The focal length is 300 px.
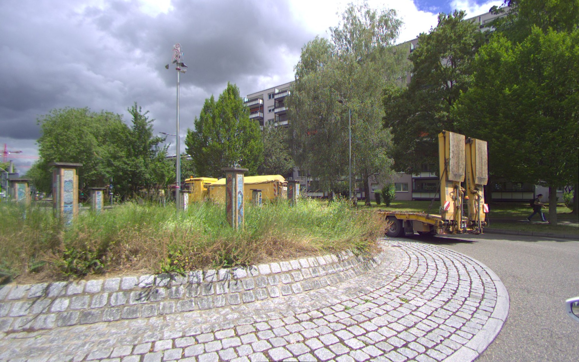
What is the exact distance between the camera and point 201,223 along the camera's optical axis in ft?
15.5

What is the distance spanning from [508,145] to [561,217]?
7.41 m

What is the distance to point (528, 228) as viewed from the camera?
12.8 metres

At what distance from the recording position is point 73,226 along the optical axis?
3.52 m

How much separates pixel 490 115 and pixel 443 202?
6.89 m

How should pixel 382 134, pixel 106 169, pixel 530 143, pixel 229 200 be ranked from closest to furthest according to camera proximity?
1. pixel 229 200
2. pixel 530 143
3. pixel 382 134
4. pixel 106 169

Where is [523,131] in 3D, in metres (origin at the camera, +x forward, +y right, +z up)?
(12.27, 9.60, 2.03)

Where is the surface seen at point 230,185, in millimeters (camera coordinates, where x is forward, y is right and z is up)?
(5966, -1233, -51)

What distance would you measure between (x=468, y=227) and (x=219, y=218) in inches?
324

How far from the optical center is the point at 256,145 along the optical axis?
2422 centimetres

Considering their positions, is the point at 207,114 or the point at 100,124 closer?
the point at 207,114

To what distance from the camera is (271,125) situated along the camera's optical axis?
6391cm

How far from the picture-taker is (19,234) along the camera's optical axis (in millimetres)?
3504

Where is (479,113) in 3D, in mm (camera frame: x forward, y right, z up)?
(14225, 9016, 3193)

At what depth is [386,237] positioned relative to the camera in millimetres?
10160

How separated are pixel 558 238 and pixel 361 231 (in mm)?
9425

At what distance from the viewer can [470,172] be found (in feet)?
33.5

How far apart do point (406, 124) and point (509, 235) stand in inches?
381

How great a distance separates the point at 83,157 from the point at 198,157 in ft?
156

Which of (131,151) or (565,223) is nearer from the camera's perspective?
(565,223)

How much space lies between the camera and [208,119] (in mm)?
22647

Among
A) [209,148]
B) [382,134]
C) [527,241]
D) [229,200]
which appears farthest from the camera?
[382,134]
